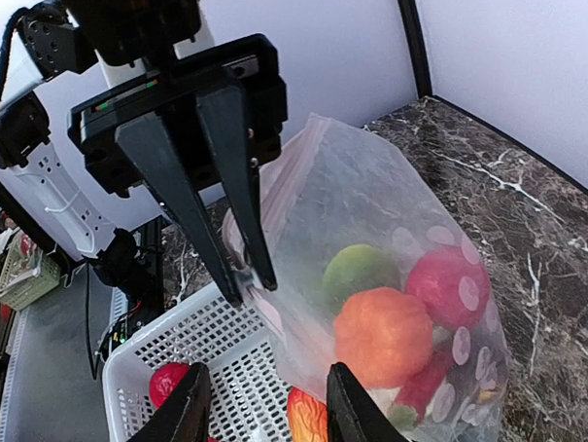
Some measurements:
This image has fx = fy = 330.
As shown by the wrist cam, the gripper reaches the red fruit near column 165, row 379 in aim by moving down.
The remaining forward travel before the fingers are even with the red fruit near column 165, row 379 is 0.165 meters.
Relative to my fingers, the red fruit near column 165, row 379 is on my left.
